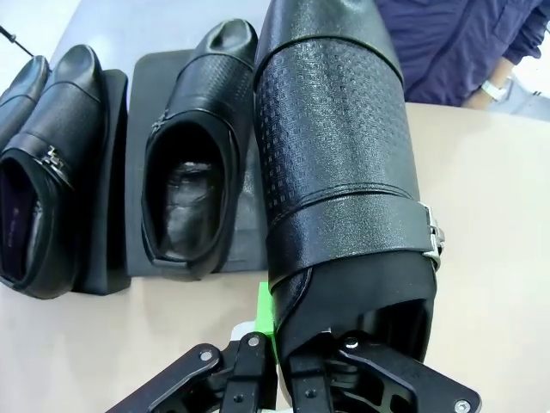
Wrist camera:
(1) What's the 3D distance the racked shoe at (193, 172) to the surface at (170, 360)?
Solution: Approximately 22 centimetres.
(2) how far between the surface at (129, 53) and the surface at (198, 169)
Solution: Approximately 147 centimetres.
(3) how far the surface at (522, 151) from the surface at (472, 360)
Solution: Approximately 42 centimetres.
(4) Is the camera closer to the surface at (522, 151) than to the racked shoe at (193, 172)? Reply YES or NO.
Solution: NO.
(5) How far does the camera sit from the surface at (198, 169)?
Solution: Approximately 26 centimetres.
